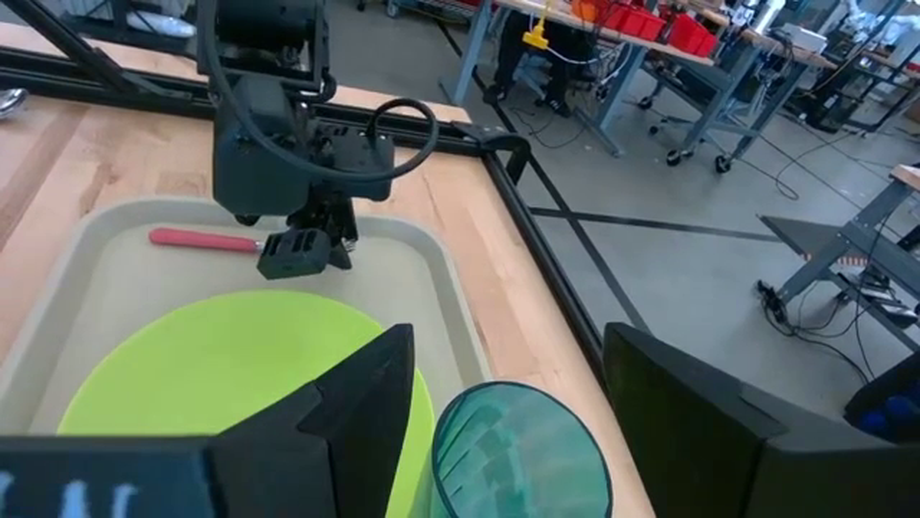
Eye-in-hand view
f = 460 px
Prompt: Which way is the red handle, left or right of the gripper jaws?
Response: Should be left.

Prompt: how far forward must the claw go to be level with the red handle
Give it in cm.
Response: 32.3 cm ahead.

